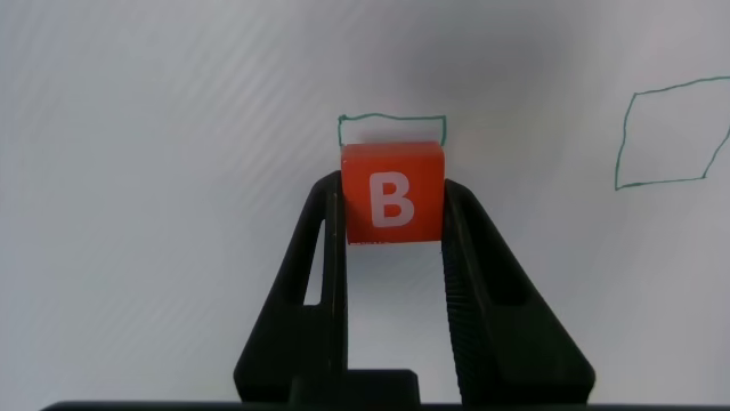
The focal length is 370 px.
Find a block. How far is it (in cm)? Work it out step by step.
Location: (391, 171)
Edges: (344, 194), (442, 191)
Apparent span = √((442 − 344)² + (194 − 191)²) = 98 px
Physical span ≈ 2.9 cm
Depth = focal length × physical span ÷ apparent span = 370 × 2.9 ÷ 98 = 10.9 cm
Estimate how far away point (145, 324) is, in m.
0.17
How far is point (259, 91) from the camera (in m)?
0.13
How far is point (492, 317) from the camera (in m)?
0.07
